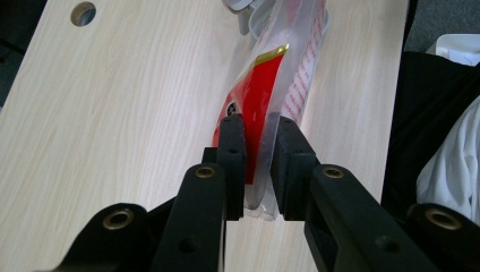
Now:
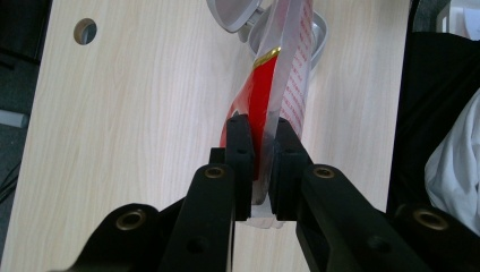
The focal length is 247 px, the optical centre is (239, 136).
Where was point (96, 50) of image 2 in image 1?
[92, 32]
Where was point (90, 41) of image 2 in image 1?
[86, 24]
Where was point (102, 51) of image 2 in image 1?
[98, 34]
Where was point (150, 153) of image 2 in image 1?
[132, 140]
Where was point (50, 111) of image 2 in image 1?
[31, 89]
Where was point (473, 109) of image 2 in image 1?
[465, 122]
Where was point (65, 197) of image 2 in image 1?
[30, 181]
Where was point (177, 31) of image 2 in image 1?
[177, 21]
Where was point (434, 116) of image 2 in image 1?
[426, 129]
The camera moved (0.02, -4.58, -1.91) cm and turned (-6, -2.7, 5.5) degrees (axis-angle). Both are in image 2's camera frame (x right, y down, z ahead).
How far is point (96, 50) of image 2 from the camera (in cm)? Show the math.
In image 1: (92, 32)
Lens distortion: small
Without the rotation = (92, 32) rotated by (6, 2.7, -5.5) degrees = (90, 18)
Parallax in y = 18 − 50 = -32 px
Pixels from centre = 18 − 136 = -118 px
Depth = (focal length × move down − pixels from centre × move ahead) ÷ parallax = (247 × (-4.58) − (-118) × (-1.91)) ÷ (-32) = (-1131.26 − 225.38) ÷ (-32) = -1356.64 ÷ (-32) = 42.4 cm
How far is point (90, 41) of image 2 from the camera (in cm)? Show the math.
In image 1: (86, 24)
Lens distortion: small
Without the rotation = (86, 24) rotated by (6, 2.7, -5.5) degrees = (83, 10)
Parallax in y = 10 − 41 = -31 px
Pixels from centre = 10 − 136 = -126 px
Depth = (focal length × move down − pixels from centre × move ahead) ÷ parallax = (247 × (-4.58) − (-126) × (-1.91)) ÷ (-31) = (-1131.26 − 240.66) ÷ (-31) = -1371.92 ÷ (-31) = 44.3 cm
